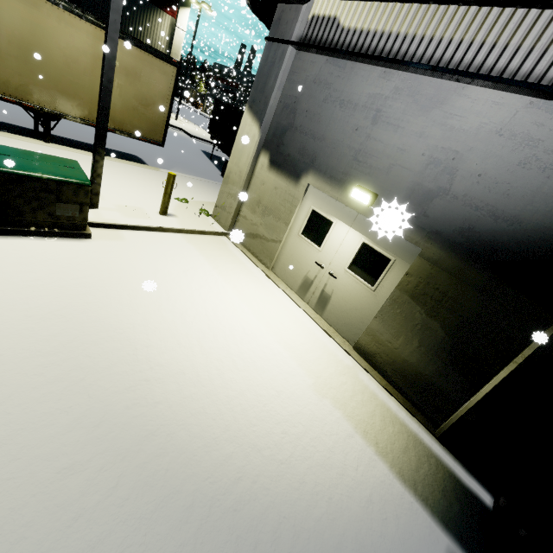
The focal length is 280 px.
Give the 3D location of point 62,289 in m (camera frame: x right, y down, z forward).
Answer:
(-3.27, 0.19, 4.23)

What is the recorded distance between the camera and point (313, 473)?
3369 mm

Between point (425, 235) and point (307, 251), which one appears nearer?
point (425, 235)

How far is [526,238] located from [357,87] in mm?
4147

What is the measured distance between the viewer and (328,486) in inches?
130

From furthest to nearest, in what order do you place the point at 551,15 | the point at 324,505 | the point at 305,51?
the point at 305,51
the point at 551,15
the point at 324,505

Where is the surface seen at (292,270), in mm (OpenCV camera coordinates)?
(412, -145, 7133)

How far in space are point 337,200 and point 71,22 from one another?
8.67 m

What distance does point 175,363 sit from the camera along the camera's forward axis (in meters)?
3.92

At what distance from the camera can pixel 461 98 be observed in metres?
4.41

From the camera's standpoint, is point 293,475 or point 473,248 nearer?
point 293,475

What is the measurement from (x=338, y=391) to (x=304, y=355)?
33.8 inches

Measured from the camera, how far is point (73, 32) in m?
7.55

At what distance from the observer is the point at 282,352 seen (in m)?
5.03

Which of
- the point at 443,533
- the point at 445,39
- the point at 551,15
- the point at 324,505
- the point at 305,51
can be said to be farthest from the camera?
the point at 305,51

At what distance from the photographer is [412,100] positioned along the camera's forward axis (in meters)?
4.90

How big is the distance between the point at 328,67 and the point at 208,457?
7.42m

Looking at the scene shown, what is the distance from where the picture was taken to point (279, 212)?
7.23 m

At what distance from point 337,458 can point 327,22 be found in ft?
27.1

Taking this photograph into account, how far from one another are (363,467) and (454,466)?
1823 mm

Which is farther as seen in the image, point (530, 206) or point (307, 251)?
point (307, 251)

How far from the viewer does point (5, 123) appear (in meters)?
9.55

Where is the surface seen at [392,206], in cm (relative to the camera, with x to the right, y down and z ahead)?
(54, -33, 129)
